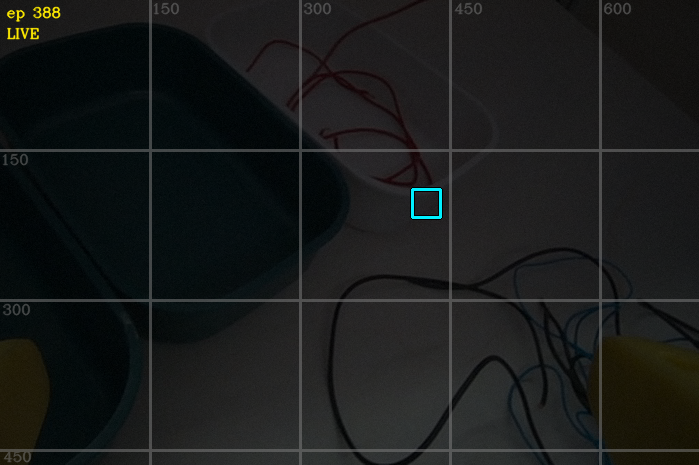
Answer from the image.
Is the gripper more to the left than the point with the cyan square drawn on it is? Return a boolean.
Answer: true
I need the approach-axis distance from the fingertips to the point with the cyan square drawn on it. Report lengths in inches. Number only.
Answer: 10.9
